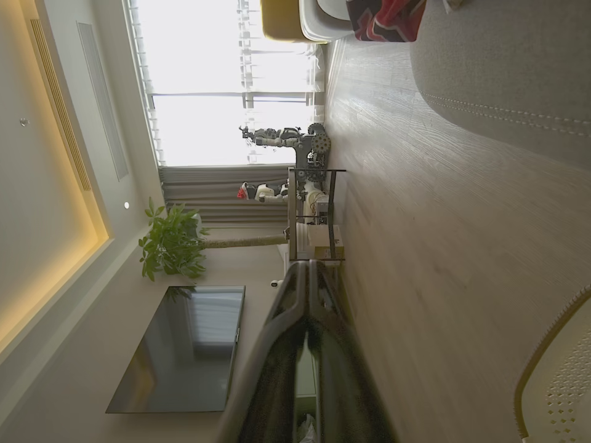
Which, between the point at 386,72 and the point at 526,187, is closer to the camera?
the point at 526,187

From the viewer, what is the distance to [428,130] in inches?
41.01

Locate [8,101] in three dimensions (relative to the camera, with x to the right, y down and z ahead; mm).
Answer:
(-2451, -1028, 2597)

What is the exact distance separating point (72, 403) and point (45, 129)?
8.220 ft

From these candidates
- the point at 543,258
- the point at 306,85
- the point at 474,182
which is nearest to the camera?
the point at 543,258

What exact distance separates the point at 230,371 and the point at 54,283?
2043 mm

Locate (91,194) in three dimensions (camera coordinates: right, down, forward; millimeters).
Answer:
(-2288, -306, 3476)

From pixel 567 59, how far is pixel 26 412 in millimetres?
3389

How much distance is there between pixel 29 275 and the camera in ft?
8.968

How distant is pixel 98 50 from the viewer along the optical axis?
11.720 ft

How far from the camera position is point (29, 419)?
222.6 centimetres

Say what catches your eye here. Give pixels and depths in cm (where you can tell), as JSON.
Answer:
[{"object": "plant", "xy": [174, 243], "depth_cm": 382.5}, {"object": "dark screen", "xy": [183, 350], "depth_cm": 257.9}, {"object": "shelf rack", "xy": [292, 209]}]

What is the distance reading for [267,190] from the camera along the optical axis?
12.192ft

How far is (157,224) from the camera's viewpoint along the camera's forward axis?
386.9cm

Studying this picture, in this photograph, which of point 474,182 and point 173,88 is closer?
point 474,182

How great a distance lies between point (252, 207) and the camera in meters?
4.334

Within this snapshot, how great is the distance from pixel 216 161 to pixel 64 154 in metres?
1.710

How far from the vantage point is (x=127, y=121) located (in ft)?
13.160
